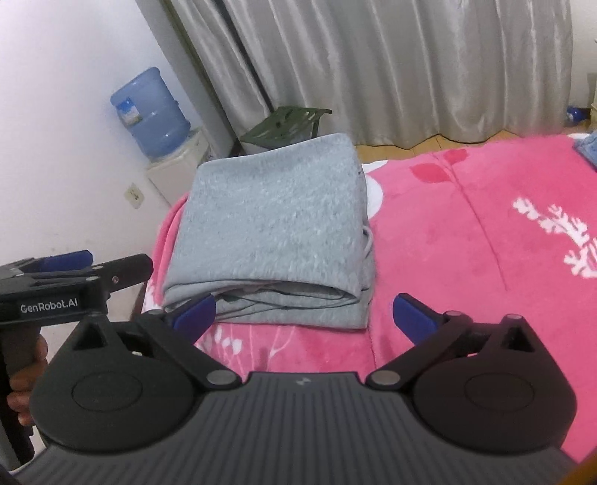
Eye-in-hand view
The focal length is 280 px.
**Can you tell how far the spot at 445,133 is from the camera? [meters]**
1.071m

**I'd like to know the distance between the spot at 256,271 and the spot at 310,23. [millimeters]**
1064mm

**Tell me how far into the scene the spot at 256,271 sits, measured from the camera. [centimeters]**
24.0cm

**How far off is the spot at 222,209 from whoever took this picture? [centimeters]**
31.9cm

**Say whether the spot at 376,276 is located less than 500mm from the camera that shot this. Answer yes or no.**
yes

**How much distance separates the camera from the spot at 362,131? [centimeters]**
116.8cm

